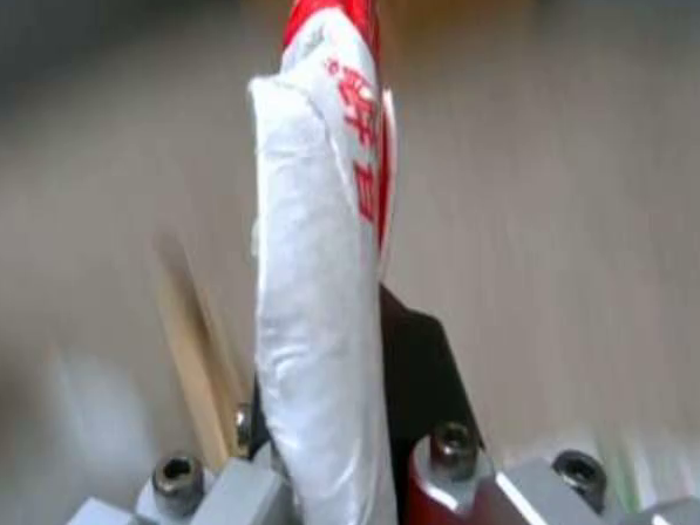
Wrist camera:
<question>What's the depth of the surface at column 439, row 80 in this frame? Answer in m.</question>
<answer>About 0.84 metres.</answer>
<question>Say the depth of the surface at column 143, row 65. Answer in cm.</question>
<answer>About 94 centimetres.</answer>
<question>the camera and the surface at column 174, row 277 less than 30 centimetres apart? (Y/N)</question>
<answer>N.</answer>
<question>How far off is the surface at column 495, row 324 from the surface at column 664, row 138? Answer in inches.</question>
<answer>About 14 inches.</answer>
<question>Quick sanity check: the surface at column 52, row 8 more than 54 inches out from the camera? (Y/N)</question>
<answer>N.</answer>
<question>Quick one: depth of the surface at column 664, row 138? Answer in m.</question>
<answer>About 0.71 metres.</answer>
